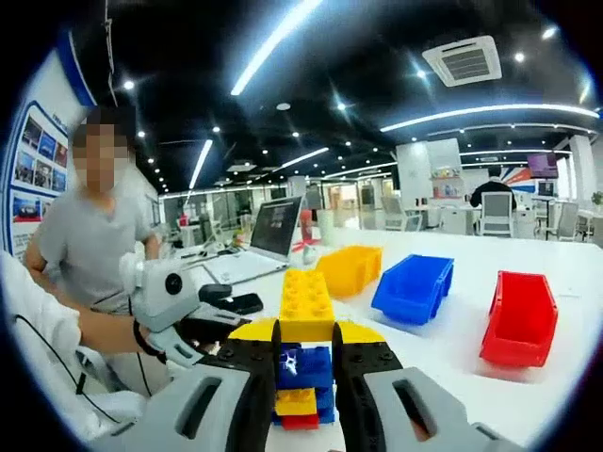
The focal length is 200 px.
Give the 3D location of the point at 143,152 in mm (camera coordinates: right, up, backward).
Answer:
(-3743, 1748, -3184)

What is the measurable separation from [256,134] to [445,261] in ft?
13.999

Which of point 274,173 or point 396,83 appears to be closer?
point 396,83

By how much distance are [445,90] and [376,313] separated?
3.631 meters

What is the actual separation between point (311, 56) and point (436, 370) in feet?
9.167

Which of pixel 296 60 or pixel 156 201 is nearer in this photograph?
pixel 296 60

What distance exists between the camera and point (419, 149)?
166.02 inches

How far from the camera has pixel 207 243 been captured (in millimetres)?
1098

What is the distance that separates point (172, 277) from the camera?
16.0 centimetres

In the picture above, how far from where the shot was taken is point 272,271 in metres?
0.654

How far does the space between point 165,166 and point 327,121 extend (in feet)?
14.334

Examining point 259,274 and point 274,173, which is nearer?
point 259,274

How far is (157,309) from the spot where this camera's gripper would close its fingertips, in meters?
0.153

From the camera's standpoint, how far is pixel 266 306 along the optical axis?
41.7cm

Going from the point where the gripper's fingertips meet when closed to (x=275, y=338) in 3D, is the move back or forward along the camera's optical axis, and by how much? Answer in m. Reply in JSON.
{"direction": "back", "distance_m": 0.039}

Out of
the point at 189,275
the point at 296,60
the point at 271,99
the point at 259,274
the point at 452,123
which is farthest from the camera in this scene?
the point at 452,123

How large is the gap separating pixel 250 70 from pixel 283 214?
2.003 metres

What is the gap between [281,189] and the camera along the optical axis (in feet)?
16.747

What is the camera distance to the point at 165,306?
0.145 meters

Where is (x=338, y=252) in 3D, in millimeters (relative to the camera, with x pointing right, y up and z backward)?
(89, -68, -533)

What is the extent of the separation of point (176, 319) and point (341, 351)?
177mm

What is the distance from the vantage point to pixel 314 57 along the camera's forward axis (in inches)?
70.44

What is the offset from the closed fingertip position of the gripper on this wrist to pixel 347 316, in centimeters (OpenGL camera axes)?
(6.7, -11.5, -21.8)

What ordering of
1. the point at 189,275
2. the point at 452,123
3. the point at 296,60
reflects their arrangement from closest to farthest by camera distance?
the point at 189,275 < the point at 296,60 < the point at 452,123

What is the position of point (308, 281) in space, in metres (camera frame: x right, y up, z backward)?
(0.002, -0.040, -0.145)

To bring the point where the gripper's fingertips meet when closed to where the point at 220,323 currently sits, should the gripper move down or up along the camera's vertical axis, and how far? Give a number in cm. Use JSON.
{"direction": "down", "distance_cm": 4.8}

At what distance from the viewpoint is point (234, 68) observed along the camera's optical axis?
178.0 cm
